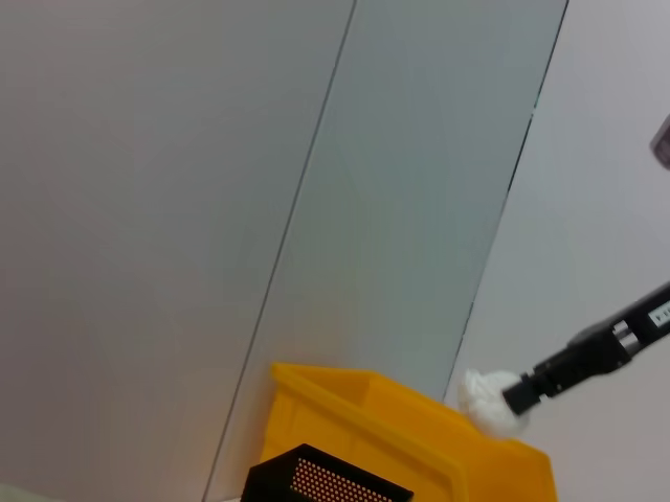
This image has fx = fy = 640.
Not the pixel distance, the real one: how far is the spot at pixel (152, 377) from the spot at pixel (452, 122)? 40.5 cm
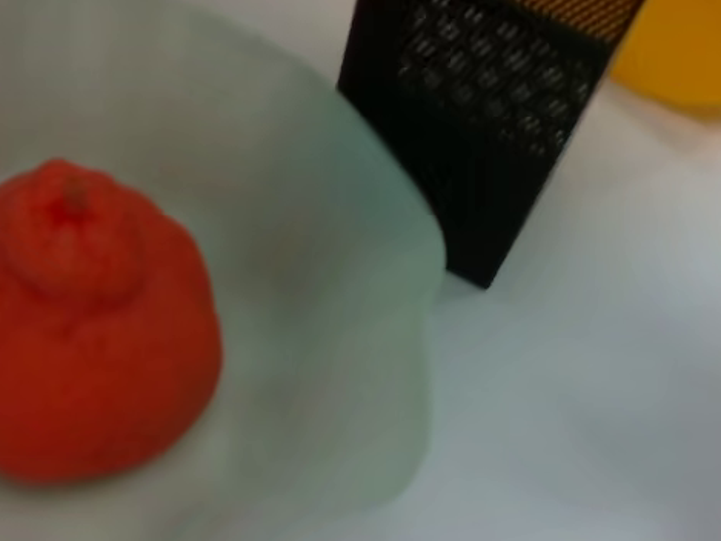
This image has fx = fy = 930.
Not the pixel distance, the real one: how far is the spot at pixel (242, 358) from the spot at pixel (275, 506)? 5.3 cm
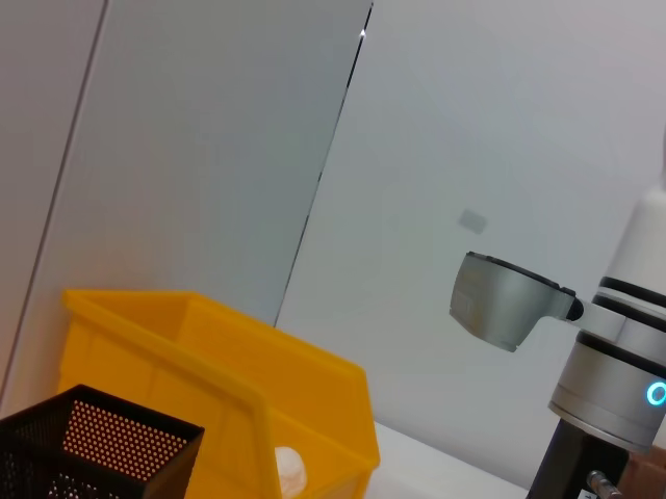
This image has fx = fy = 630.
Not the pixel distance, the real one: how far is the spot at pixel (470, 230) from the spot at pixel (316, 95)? 23.9 cm
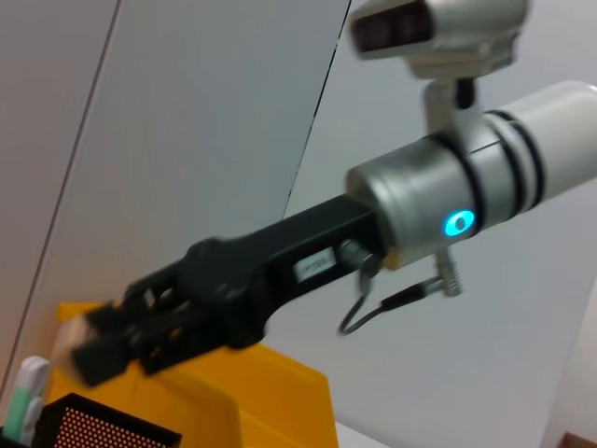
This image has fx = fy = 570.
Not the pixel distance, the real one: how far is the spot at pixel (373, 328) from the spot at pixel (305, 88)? 33.6 cm
